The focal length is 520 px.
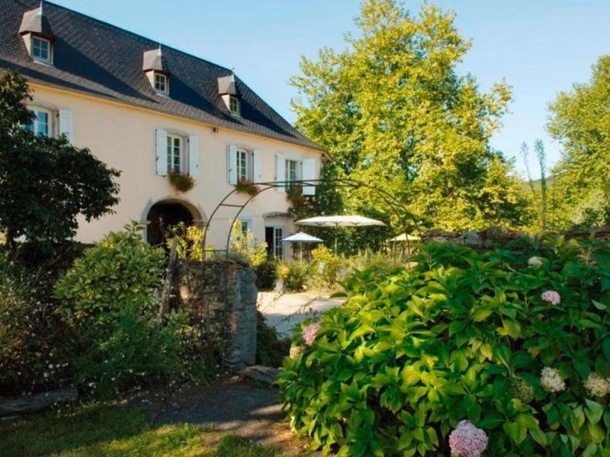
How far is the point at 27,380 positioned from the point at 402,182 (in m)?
18.2

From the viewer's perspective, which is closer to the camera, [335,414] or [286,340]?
[335,414]

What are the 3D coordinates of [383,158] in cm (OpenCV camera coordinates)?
(329, -296, 2177)

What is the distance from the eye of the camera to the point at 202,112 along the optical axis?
53.7 ft

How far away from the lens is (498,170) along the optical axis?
67.8ft

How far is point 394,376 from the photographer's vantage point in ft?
9.06

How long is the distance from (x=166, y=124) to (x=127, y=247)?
1032cm

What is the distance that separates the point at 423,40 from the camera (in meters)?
22.1

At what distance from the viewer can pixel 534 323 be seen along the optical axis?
2.68m

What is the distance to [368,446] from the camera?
106 inches

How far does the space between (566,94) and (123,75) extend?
2645 cm

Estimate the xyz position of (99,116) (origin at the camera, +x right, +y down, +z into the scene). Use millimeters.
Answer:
(-5170, -2832, 13149)

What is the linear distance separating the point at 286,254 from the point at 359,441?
54.6 ft

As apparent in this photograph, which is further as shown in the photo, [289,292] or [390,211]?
[390,211]

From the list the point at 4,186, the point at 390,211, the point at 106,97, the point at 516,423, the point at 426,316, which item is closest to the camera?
the point at 516,423

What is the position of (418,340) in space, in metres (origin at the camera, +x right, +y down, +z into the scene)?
(0.61, 0.60, 2.79)

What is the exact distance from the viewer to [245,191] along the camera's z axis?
1711 centimetres

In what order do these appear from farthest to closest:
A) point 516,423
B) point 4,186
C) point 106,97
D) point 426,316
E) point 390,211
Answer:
point 390,211 → point 106,97 → point 4,186 → point 426,316 → point 516,423

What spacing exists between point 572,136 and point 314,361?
30.8 metres

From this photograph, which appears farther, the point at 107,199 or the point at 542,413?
the point at 107,199

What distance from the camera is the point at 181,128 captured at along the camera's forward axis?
50.7 feet

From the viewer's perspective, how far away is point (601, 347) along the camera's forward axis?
2570mm

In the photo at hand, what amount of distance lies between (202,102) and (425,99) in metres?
9.37
